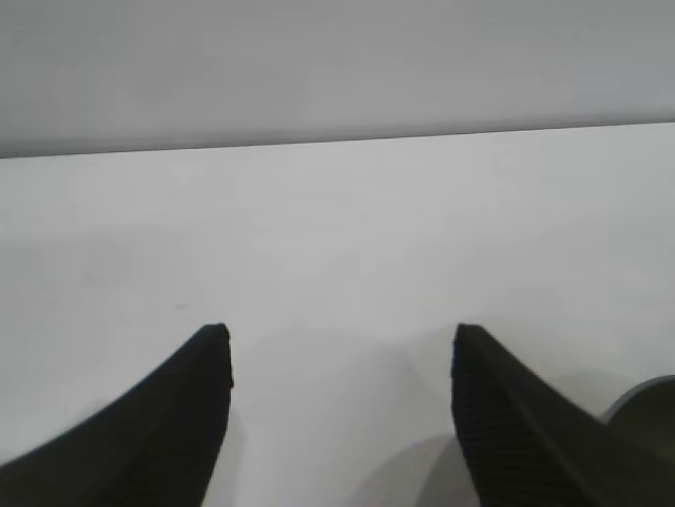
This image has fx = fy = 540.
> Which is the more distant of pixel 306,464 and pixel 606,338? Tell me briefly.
Farther: pixel 606,338
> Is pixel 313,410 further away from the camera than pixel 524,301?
Nope.
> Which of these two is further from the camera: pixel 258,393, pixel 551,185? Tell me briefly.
Pixel 551,185 lies farther out.
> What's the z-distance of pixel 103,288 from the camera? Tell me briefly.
Pixel 103,288 sits about 26.3 cm away.
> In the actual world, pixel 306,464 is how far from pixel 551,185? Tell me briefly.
~31.7 cm
